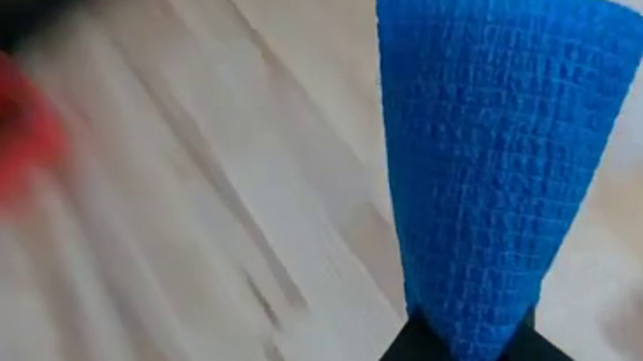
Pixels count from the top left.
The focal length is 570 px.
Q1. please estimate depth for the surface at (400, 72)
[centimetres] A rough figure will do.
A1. 9 centimetres

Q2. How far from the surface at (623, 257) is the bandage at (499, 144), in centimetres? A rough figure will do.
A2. 27 centimetres

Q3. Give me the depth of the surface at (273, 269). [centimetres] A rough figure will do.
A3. 40 centimetres

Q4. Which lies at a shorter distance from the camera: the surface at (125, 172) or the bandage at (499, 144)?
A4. the bandage at (499, 144)

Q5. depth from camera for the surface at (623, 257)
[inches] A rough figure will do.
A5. 12 inches

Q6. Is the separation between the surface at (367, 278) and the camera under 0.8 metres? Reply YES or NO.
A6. YES

